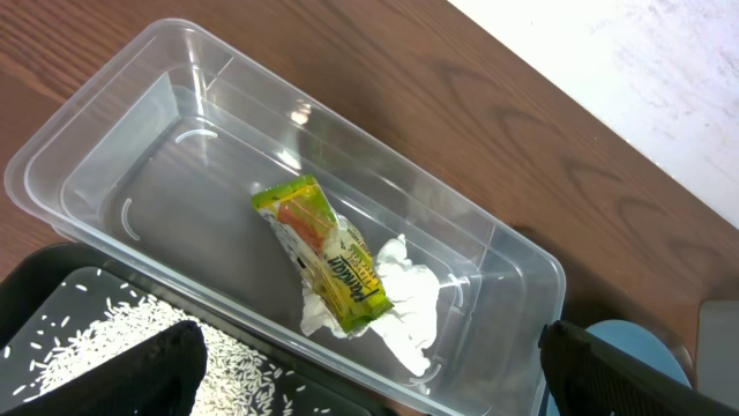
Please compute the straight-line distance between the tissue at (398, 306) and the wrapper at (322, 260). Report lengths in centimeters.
Around 7.3 cm, point to point.
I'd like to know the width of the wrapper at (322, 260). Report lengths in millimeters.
56 mm, roughly.
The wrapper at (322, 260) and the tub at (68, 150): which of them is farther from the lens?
The wrapper.
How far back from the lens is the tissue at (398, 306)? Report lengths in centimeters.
Roughly 30.1 cm from the viewpoint.
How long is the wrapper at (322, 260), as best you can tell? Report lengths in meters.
Around 0.128 m, longest side.
